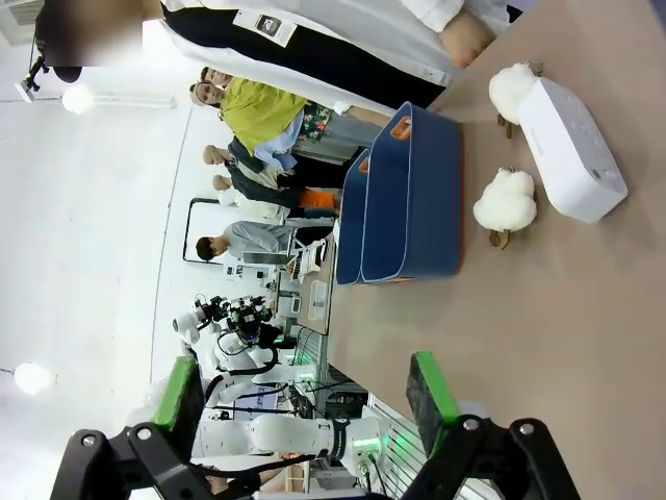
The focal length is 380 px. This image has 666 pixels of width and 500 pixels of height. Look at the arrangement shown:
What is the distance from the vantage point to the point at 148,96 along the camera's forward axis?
171.28 inches

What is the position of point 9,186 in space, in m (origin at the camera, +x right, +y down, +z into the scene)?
(-4.237, -0.922, 3.557)

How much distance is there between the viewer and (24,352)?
132.82 inches

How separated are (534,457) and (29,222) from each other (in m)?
5.318

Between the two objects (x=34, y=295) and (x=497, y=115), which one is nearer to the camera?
(x=497, y=115)

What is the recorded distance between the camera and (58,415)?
3406 millimetres

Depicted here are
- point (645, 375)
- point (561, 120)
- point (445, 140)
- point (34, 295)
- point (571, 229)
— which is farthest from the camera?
point (34, 295)

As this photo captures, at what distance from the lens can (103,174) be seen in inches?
164.50

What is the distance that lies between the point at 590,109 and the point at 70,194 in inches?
204.26

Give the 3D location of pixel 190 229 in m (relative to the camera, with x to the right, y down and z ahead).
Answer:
(-1.848, -0.360, 4.637)

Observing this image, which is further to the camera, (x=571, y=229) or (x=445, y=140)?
(x=445, y=140)

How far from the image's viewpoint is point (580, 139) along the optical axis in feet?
0.865

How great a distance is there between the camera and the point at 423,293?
66.8 cm

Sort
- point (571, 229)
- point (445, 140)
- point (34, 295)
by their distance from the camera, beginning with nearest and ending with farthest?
point (571, 229)
point (445, 140)
point (34, 295)

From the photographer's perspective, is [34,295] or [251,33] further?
[34,295]

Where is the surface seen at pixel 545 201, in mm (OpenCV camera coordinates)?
(238, -63, 375)

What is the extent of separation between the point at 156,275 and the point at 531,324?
460.4 centimetres

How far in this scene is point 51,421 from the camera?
3.344m

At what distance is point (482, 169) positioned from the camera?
1.678ft

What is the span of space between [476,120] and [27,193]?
5268 millimetres

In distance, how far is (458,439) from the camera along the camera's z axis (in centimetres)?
8.6

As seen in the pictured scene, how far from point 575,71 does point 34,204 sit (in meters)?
5.337

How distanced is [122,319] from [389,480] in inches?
161.62
